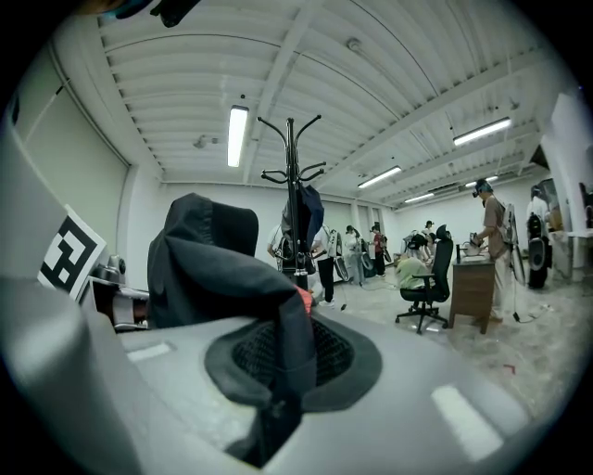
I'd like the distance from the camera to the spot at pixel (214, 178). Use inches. 107.9 in
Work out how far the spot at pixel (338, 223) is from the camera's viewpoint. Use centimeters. 428.4 cm
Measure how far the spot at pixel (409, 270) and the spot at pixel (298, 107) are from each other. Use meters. 2.594 m
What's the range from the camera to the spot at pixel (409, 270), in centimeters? 150.5 cm
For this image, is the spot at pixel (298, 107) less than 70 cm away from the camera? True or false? false
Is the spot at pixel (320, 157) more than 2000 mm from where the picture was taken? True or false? true
